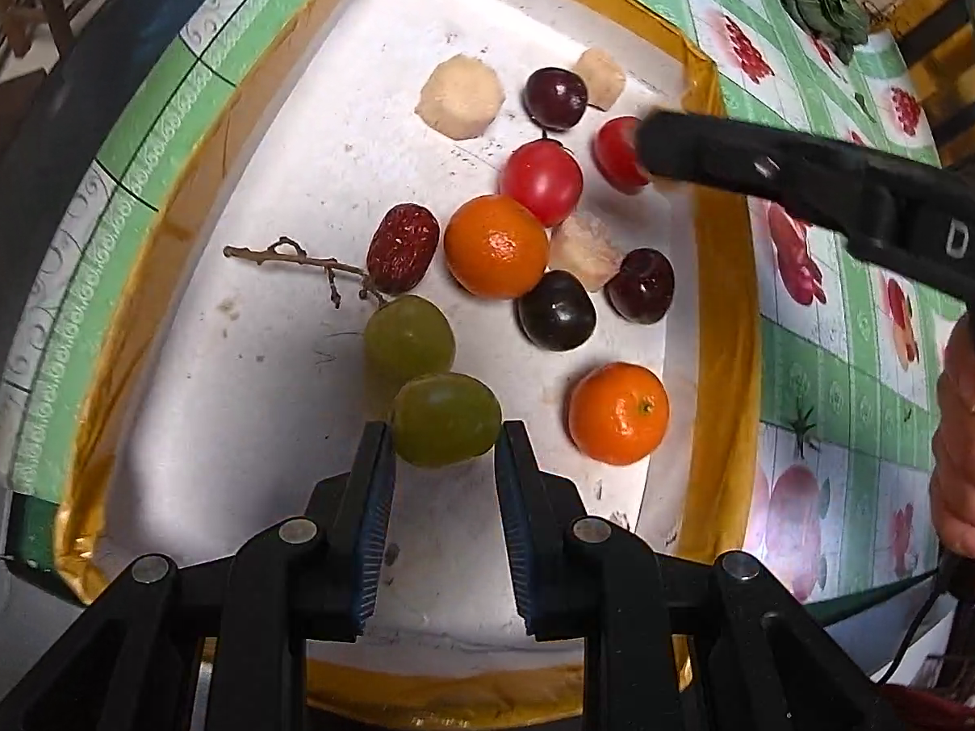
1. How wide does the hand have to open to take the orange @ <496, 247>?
0.034 metres.
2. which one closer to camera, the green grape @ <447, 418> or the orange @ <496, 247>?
The green grape.
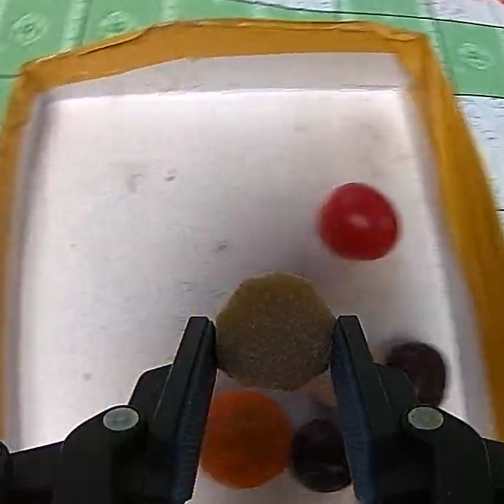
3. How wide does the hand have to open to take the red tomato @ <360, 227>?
0.031 metres.
